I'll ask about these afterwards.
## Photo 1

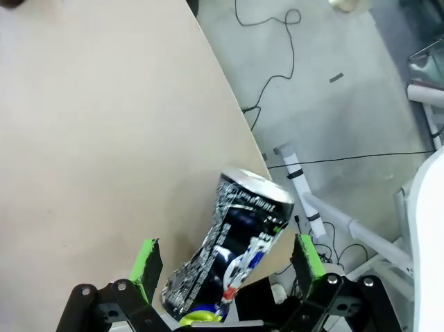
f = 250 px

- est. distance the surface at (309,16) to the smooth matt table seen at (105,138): 48.9 inches
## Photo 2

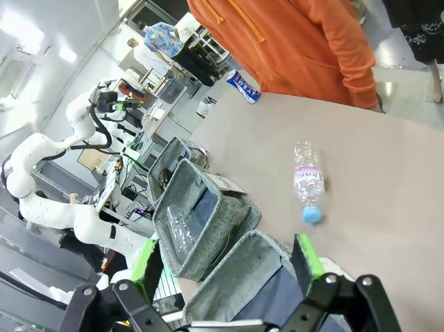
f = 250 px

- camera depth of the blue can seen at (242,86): 31.7 inches
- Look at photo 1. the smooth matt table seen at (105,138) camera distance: 6.9 inches
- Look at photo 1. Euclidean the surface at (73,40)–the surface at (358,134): 48.9 inches
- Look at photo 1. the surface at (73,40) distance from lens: 6.5 inches
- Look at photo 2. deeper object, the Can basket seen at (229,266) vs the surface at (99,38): the surface at (99,38)
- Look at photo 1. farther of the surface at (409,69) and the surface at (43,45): the surface at (409,69)
